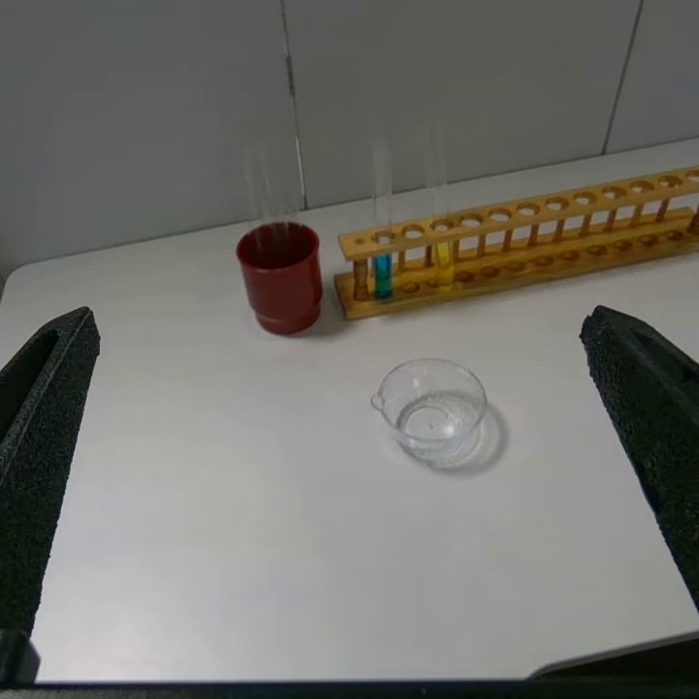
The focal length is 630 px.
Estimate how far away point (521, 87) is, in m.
0.725
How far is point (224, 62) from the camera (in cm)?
66.2
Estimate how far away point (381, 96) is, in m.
0.710
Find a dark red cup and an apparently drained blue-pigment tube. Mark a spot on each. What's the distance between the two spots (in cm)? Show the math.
Dark red cup: pixel (278, 249), depth ≈ 63.7 cm
Apparently drained blue-pigment tube: pixel (385, 258), depth ≈ 61.2 cm
Gap in the image plane ≈ 10.7 cm
Depth gap = 63.7 − 61.2 = 2.5 cm
Distance = √(gap in the image plane² + depth gap²) = √(10.7² + 2.5²) = 11.0 cm
